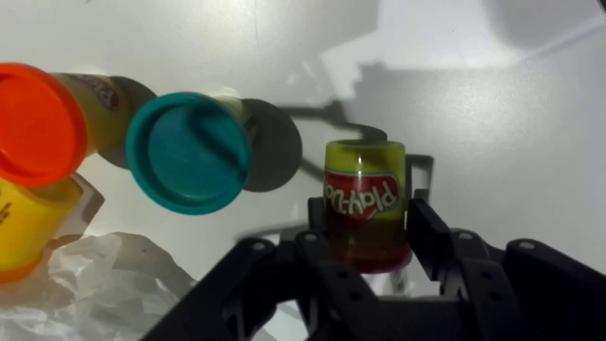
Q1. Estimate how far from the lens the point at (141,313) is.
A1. 0.186 m

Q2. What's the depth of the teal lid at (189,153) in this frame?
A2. 0.146 m

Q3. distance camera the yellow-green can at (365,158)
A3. 0.150 m

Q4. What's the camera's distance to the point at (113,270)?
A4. 0.199 m

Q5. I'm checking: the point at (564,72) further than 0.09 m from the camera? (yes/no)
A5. yes

